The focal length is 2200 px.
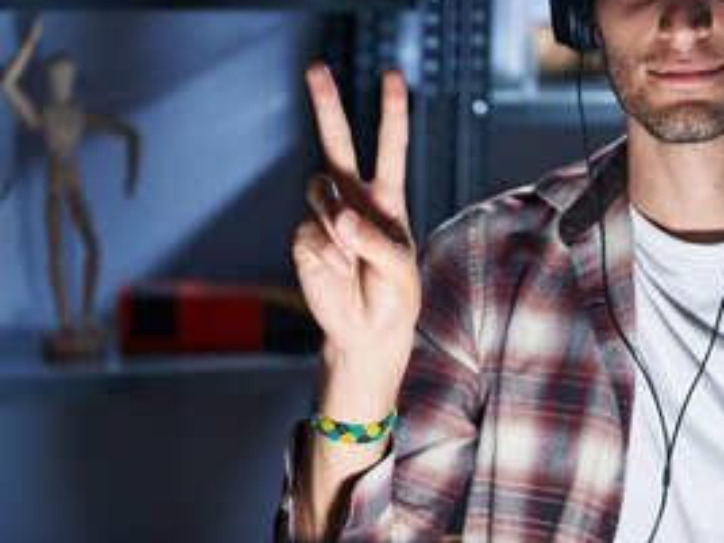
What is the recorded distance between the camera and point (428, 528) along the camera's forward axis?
1.86m

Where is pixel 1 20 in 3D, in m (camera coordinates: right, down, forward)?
(-0.47, -0.33, 2.90)

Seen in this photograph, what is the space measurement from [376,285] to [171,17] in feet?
4.56

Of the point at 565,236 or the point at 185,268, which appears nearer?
the point at 565,236

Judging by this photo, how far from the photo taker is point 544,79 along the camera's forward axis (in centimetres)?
302

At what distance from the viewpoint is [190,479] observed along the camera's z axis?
10.1ft

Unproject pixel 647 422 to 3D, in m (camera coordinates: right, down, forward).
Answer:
(0.24, 0.13, 1.87)

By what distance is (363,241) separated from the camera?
163 cm

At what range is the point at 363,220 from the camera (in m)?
1.65

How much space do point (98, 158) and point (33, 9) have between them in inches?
14.6

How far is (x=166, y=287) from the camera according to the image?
287 cm

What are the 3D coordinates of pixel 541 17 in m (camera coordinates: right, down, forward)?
(0.25, -0.35, 3.05)

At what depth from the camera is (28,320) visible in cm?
296

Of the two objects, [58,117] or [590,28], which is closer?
[590,28]

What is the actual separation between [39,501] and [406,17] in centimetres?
83

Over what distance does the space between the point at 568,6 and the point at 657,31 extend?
0.31 feet

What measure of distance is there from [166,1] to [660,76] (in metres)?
0.92

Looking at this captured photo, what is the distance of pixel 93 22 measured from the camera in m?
2.96

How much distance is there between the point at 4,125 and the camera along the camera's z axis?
292cm

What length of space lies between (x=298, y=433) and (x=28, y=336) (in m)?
1.20

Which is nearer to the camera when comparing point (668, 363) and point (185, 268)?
point (668, 363)
